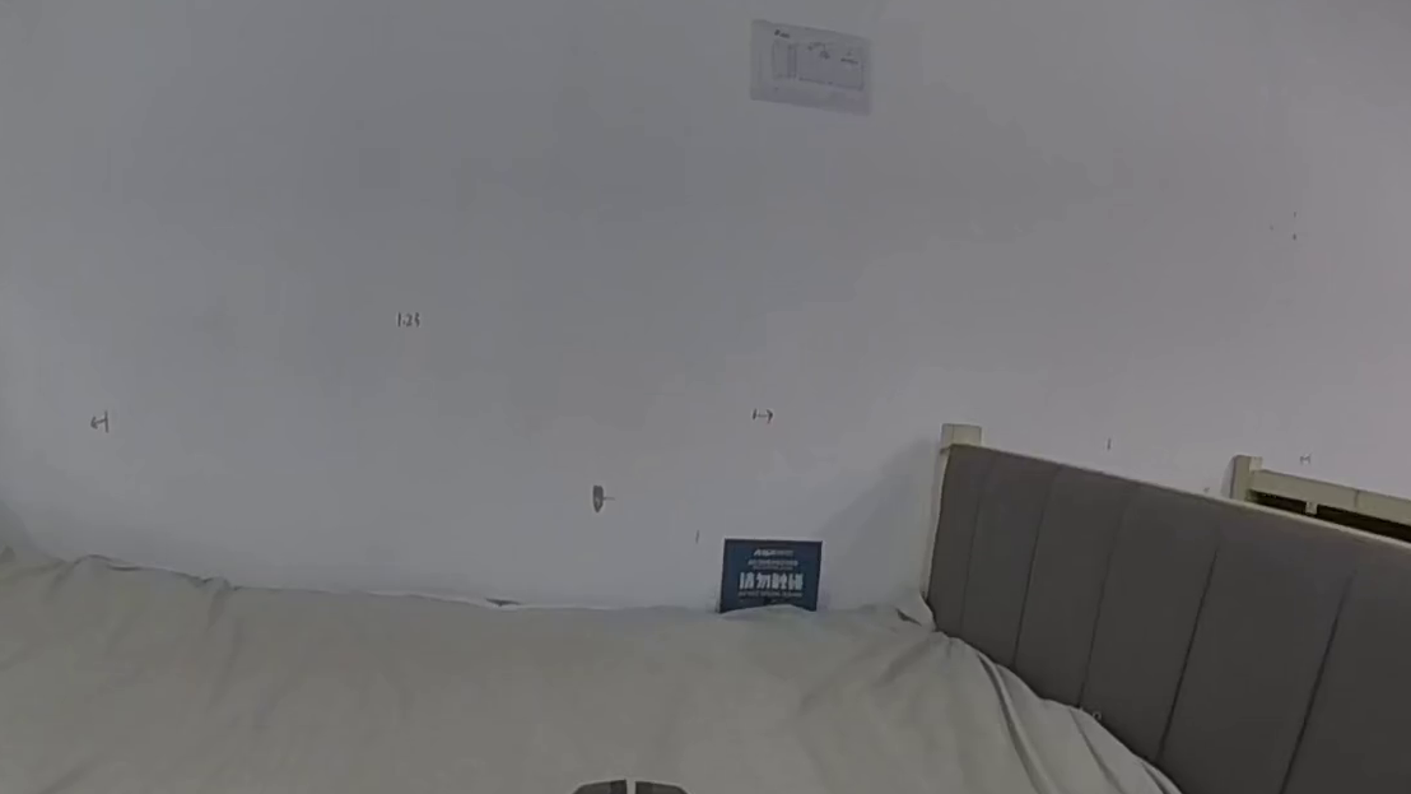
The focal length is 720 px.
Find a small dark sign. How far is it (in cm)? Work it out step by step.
Pixel: (759, 572)
Edges: (723, 575), (819, 576)
Apparent size = sqrt((819 - 723)^2 + (576 - 575)^2) = 96 px
True size: about 17.7 cm
Depth = focal length * true size / apparent size = 720 * 17.7 / 96 = 132.8 cm
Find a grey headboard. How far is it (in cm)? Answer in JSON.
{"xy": [1174, 620], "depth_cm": 57.7}
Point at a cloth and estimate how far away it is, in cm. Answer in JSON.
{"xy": [155, 770], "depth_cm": 53.6}
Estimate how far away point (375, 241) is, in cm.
114.4
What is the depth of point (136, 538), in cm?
116.9
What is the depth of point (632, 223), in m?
1.172
